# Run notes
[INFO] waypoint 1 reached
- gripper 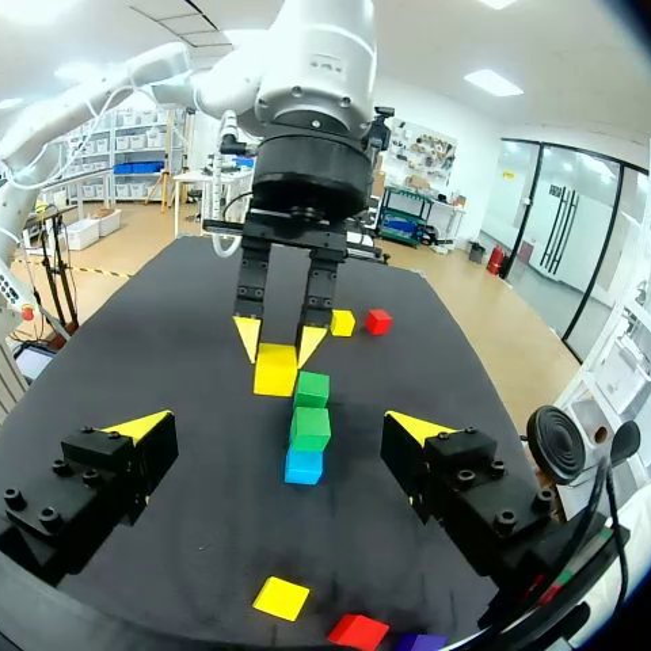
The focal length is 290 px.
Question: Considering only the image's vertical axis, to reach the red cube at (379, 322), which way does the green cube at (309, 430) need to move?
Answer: Up.

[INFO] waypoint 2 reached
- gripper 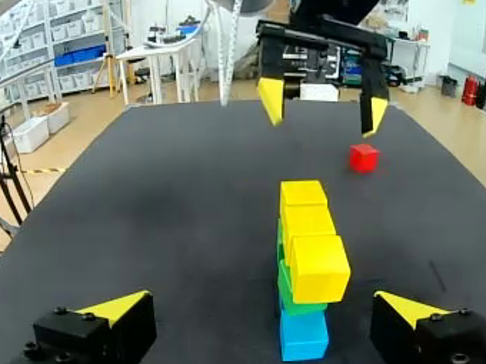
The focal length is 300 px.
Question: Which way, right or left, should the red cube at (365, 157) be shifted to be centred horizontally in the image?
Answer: Left.

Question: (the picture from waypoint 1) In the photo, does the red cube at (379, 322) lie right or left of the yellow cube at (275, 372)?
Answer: Right.

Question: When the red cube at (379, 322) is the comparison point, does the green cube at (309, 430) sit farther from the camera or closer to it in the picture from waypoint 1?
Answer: Closer.

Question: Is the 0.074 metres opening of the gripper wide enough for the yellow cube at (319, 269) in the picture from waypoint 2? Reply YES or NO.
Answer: YES.

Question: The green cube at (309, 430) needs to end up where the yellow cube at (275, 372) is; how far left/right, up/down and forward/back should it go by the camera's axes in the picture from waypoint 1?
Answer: Left by 0.03 metres; up by 0.05 metres; back by 0.01 metres.

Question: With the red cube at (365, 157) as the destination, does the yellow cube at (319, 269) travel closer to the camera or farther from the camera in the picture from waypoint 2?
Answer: Farther.

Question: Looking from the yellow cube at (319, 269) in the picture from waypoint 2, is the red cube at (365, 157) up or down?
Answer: Up.

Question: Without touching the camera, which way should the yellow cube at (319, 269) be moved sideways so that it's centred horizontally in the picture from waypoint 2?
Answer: Left.

